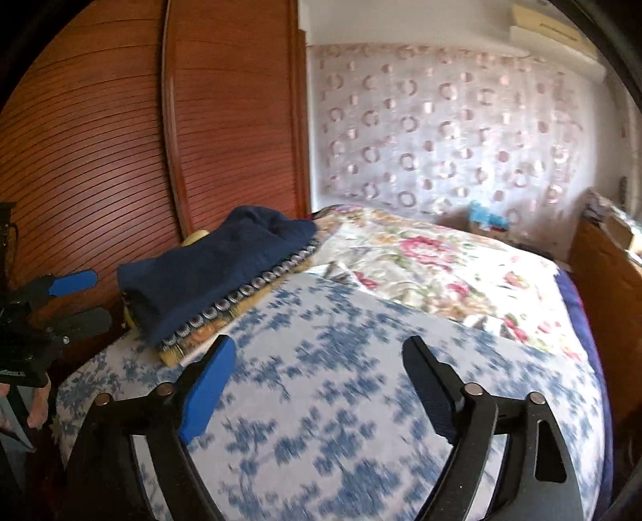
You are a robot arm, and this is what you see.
Question: Nearer to camera: the spot at (174,203), or the spot at (340,76)?
Answer: the spot at (174,203)

Question: Say the depth of the spot at (490,316).
Answer: ~625 mm

Question: The spot at (174,203) from the spot at (343,437), distance?
Answer: ~851 mm

